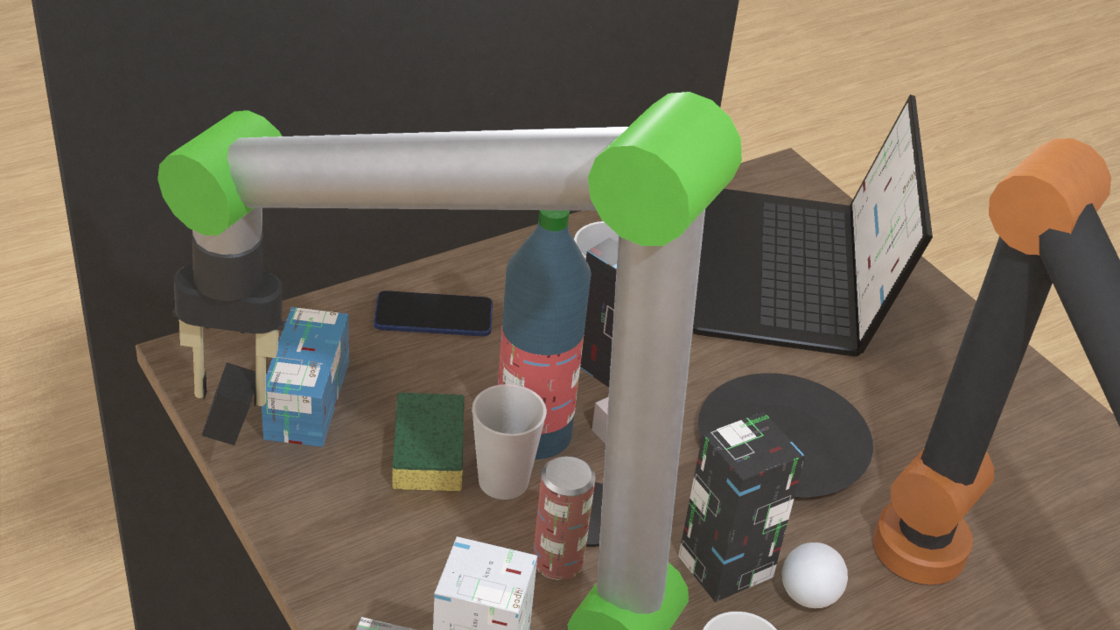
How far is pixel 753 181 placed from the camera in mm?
2109

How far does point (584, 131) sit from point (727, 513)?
50.1 cm

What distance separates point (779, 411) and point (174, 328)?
0.823 metres

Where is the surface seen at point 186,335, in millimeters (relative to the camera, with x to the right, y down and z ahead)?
(-365, 20, 1459)

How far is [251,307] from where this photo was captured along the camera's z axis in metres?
1.407

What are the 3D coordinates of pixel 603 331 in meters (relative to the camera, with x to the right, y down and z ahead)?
(0.050, 0.019, 1.716)

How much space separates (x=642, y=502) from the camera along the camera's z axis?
1.246 m

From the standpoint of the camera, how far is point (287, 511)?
1.570 m

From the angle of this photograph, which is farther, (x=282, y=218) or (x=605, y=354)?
(x=282, y=218)

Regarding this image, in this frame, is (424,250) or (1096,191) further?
(424,250)

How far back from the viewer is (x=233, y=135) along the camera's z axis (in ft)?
4.281

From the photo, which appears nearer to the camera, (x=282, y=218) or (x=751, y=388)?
(x=751, y=388)

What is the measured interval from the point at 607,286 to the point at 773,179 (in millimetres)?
531

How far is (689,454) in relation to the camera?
1.682m

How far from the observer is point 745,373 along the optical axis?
179.5cm

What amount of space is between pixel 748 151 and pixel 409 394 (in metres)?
2.334

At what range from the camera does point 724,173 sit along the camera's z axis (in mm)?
1070
